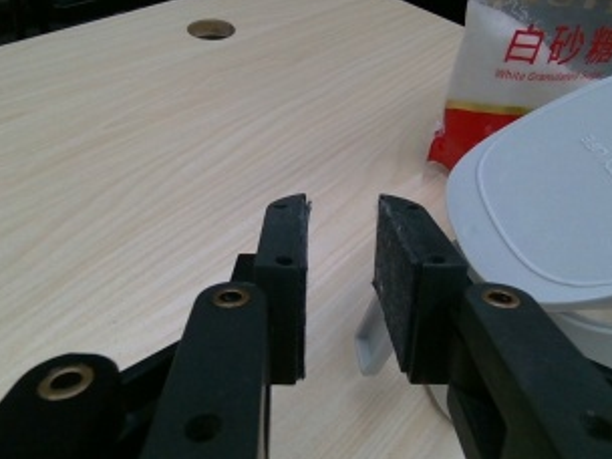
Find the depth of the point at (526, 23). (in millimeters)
242 mm
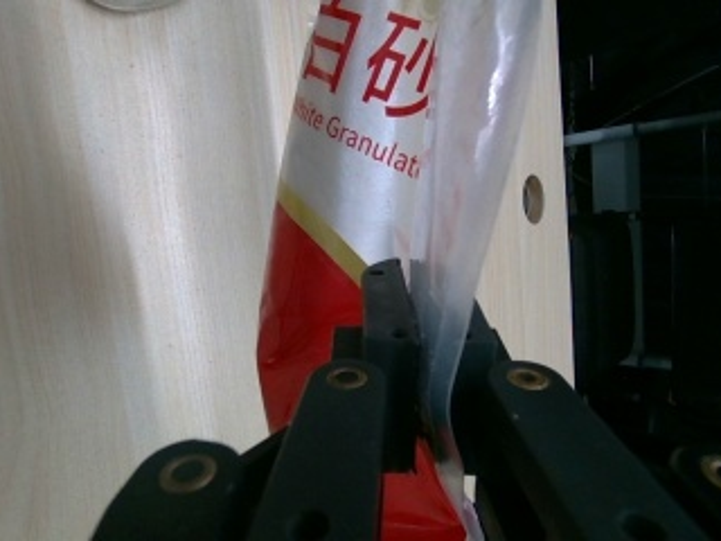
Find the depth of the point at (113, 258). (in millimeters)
206 mm
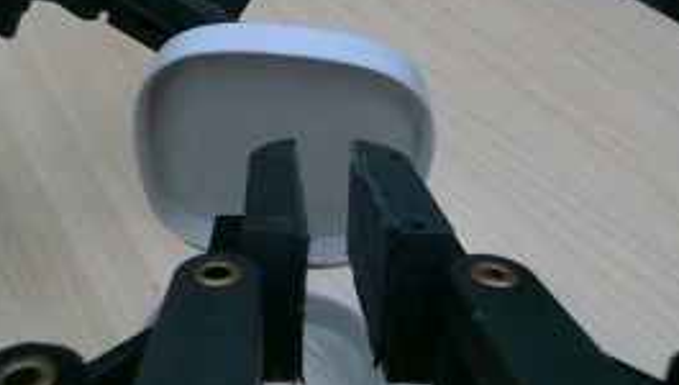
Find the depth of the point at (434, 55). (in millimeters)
414 mm
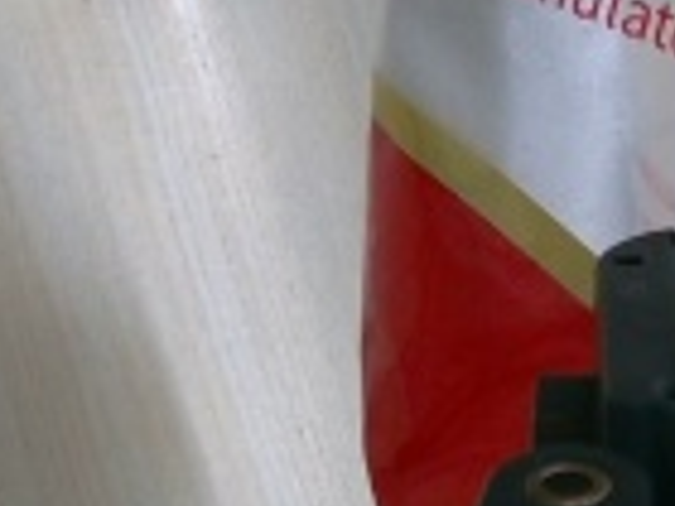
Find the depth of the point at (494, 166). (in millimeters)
121 mm
